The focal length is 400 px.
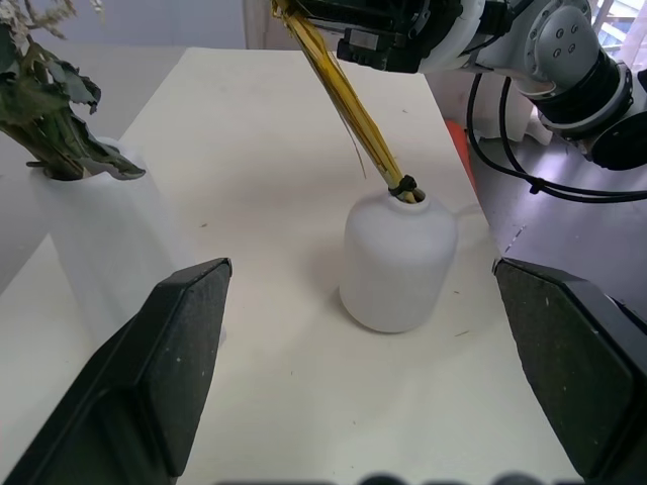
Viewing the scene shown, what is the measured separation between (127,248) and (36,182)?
4.7 cm

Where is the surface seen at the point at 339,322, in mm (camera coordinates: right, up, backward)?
(10, -54, -272)

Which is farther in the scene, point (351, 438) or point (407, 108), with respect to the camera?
point (407, 108)

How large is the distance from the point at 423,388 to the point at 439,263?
0.253ft

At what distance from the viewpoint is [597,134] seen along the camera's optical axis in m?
0.303

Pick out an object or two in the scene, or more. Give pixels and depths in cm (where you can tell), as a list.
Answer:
- squat vase (396, 264): 22.9 cm
- tall vase (100, 244)

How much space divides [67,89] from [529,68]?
26.6 cm

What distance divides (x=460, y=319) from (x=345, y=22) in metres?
0.198

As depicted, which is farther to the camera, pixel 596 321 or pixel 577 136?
pixel 577 136

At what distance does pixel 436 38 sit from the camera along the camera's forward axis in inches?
6.97

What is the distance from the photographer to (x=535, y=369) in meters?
0.086

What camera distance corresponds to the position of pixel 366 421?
0.226 metres

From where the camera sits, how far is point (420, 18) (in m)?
0.172

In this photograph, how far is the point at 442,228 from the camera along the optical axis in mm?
225

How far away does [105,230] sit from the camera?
176 mm

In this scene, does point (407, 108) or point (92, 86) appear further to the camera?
point (407, 108)

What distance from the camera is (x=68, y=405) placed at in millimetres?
57

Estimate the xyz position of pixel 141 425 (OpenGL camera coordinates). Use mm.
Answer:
(-28, -28, -61)
